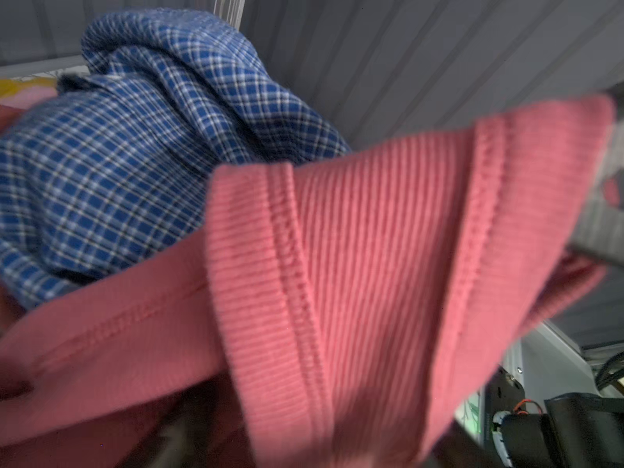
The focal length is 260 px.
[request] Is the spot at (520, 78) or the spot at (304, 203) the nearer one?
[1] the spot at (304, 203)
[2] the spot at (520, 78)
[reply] [1]
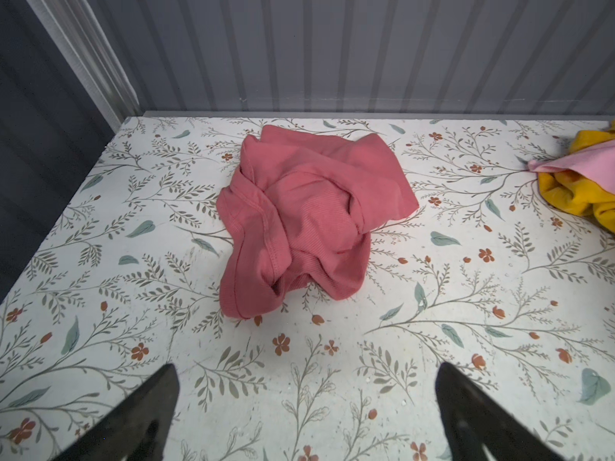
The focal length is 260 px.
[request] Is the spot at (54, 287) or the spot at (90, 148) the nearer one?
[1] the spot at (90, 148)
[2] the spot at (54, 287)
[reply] [2]
